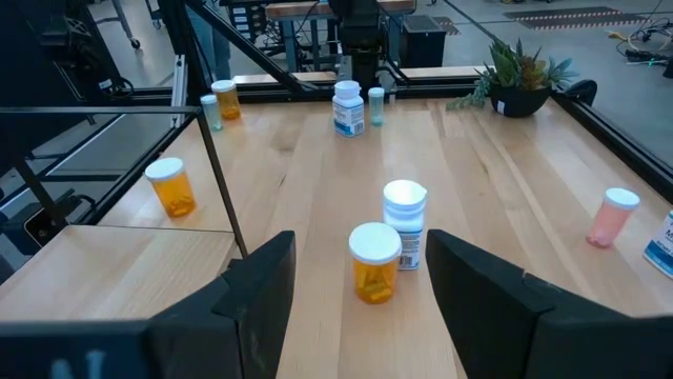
Question: With the origin at the white cap @ (374, 242) and x increasing to the left in the image, is the small pink bottle @ (620, 199)'s x coordinate positive or negative? Answer in JSON.
Answer: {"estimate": "negative"}

Question: Would light from a torch held at the white cap @ (374, 242) have to travel left or right across the picture to reach the small pink bottle @ (620, 199)? Answer in JSON.
Answer: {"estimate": "right"}

